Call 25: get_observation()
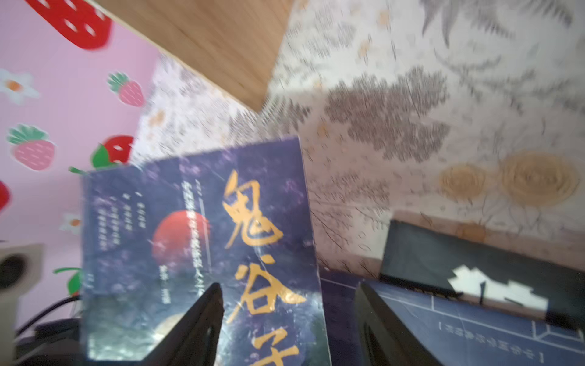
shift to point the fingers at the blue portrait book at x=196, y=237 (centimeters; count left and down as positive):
[5.9, 0.0]
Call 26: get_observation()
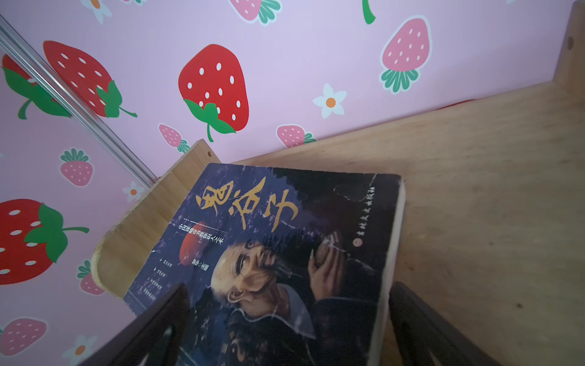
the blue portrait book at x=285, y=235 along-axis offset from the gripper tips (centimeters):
6.4
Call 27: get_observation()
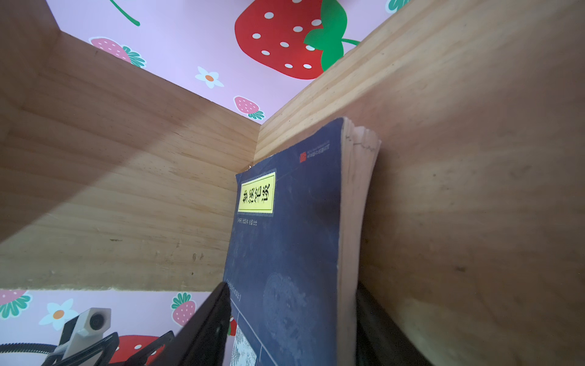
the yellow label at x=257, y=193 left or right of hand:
left
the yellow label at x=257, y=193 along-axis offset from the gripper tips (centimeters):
9.5
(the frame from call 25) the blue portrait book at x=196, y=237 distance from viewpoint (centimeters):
12.8
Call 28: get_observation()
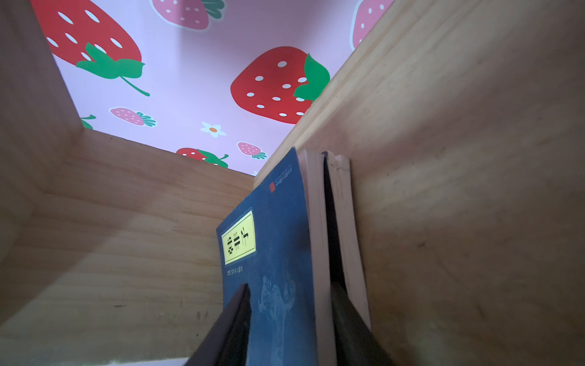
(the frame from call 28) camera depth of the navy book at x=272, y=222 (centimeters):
12.4
